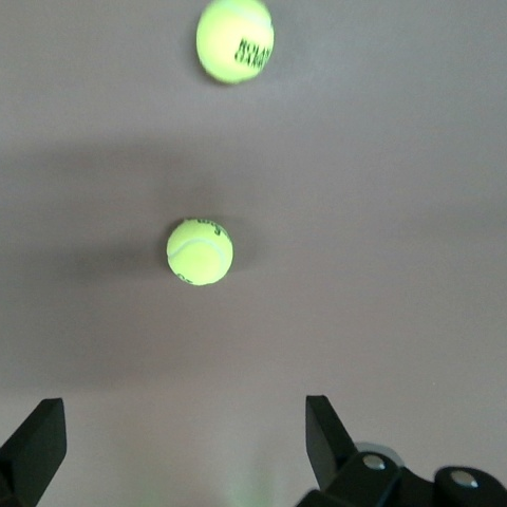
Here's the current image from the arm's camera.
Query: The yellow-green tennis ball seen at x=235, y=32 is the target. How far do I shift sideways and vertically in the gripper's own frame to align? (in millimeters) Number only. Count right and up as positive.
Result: [31, 218]
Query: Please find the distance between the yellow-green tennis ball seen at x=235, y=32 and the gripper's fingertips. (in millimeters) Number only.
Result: 290
